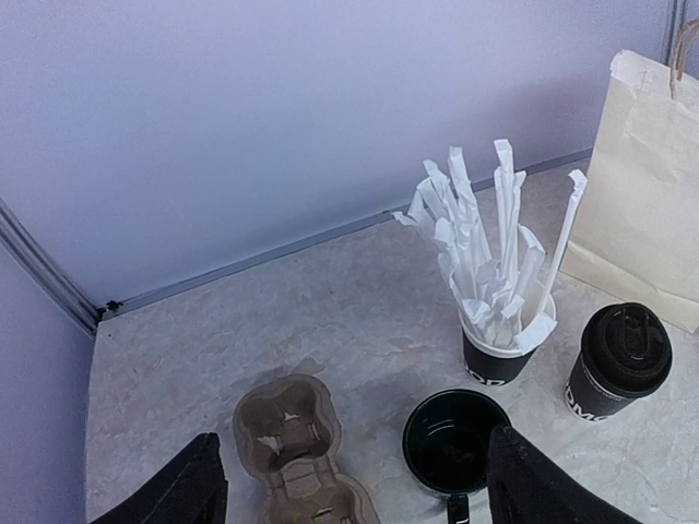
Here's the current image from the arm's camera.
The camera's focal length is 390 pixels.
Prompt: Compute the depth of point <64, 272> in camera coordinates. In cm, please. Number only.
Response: 50.6

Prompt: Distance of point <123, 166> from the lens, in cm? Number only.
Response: 43.2

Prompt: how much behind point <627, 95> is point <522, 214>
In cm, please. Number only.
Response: 28.2

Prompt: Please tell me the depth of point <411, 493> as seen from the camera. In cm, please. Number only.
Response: 32.1

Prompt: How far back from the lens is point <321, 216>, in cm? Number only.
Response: 58.5

